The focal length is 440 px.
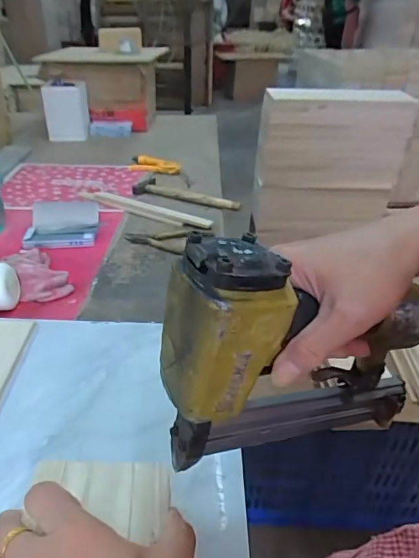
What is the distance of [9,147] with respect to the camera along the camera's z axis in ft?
3.916

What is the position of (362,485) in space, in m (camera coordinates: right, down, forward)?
(0.335, 0.456, 0.956)

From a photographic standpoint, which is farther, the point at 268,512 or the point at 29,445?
the point at 268,512

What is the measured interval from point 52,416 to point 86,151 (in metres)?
1.092

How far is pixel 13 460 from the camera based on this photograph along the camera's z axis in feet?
1.249

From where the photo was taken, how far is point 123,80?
52.84 inches

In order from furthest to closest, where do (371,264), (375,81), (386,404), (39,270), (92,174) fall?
(375,81) > (92,174) > (39,270) > (386,404) > (371,264)

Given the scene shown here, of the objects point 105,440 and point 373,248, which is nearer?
point 373,248

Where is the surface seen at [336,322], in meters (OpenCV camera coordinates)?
(0.073, 0.026, 0.257)

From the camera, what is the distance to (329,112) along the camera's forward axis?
897mm

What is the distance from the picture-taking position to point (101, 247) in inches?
30.54

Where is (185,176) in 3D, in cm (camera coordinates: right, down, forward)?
(-6.0, -24.7, 108.5)

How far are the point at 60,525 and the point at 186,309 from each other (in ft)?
0.455

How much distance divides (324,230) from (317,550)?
708mm

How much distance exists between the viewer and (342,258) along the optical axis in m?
0.267

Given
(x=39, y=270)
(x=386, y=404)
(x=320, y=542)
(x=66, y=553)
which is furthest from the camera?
(x=320, y=542)

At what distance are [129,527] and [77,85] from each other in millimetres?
1308

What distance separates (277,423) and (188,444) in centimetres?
7.4

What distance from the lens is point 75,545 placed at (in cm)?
21.8

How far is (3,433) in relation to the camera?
404mm

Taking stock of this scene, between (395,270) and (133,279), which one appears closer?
(395,270)

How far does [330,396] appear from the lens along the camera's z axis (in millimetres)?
347

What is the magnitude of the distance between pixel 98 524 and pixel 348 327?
0.592 ft
